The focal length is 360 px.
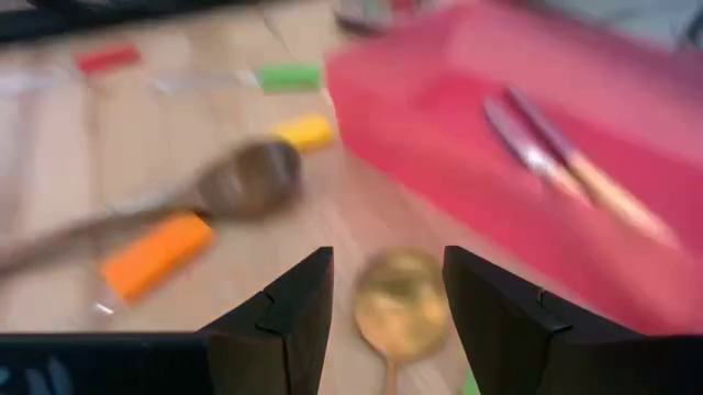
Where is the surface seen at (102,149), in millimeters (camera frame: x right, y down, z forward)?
(-196, -38, 274)

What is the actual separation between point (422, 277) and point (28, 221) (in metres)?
0.251

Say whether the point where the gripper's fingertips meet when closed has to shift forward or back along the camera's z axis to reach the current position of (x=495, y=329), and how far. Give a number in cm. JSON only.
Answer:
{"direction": "back", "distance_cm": 3.5}

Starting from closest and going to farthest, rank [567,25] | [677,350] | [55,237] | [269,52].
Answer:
[677,350] → [55,237] → [567,25] → [269,52]

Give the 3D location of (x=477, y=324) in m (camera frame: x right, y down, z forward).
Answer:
(0.029, 0.029, 0.082)

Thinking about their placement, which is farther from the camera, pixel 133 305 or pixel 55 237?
pixel 55 237

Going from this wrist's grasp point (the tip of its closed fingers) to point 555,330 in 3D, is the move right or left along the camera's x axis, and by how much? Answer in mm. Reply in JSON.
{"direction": "right", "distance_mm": 22}

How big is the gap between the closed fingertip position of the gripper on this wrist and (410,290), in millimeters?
68

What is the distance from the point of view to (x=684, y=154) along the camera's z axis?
264 mm

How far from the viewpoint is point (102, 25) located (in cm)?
41.4

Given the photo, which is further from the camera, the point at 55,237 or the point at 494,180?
the point at 55,237

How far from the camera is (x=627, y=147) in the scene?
272mm

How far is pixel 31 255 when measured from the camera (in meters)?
0.208

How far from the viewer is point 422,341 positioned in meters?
0.168

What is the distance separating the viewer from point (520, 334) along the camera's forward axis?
65mm

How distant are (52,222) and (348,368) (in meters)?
0.211

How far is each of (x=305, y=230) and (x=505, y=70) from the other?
0.241 meters

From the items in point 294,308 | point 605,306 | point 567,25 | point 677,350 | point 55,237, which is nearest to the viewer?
point 677,350

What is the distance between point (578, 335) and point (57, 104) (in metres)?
0.412

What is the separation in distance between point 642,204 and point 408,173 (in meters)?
0.155

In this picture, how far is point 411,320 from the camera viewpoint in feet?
0.548

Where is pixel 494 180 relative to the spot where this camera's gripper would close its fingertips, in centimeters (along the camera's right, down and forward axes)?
(6.4, -2.8, 7.9)

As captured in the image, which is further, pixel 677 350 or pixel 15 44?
pixel 15 44

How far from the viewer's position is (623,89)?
0.892ft

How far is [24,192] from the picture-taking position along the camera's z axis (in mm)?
243

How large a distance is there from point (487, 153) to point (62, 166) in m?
0.319

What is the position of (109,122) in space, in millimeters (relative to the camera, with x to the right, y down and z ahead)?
(-208, -65, 298)
